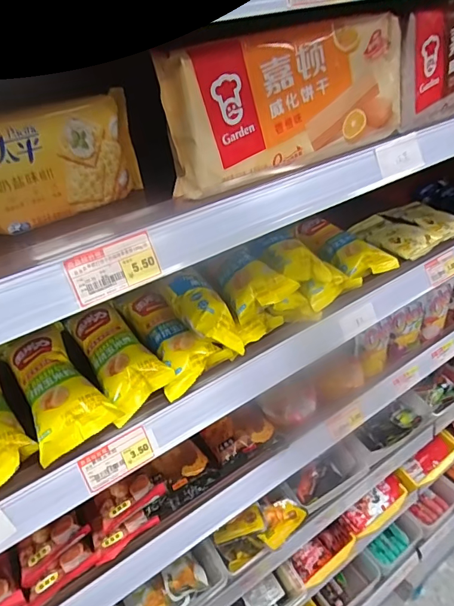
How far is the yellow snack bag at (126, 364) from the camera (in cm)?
50.3
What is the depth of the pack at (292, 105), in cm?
41.8
